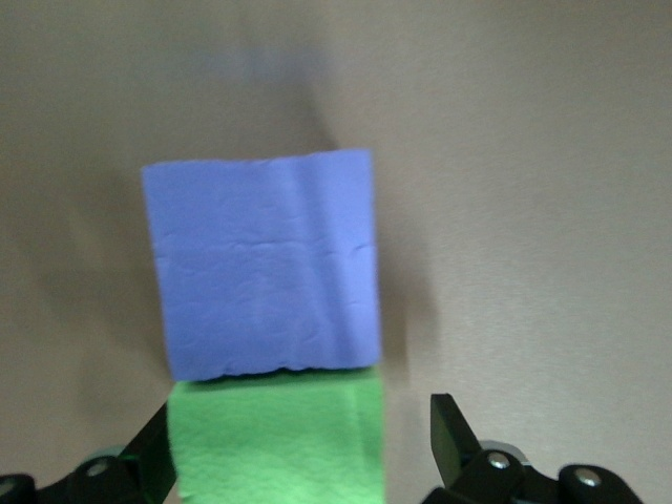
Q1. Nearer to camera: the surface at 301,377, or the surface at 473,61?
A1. the surface at 301,377

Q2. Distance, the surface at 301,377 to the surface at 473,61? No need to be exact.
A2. 13 centimetres

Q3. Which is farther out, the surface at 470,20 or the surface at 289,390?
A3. the surface at 470,20

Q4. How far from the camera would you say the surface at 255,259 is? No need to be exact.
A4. 11 centimetres

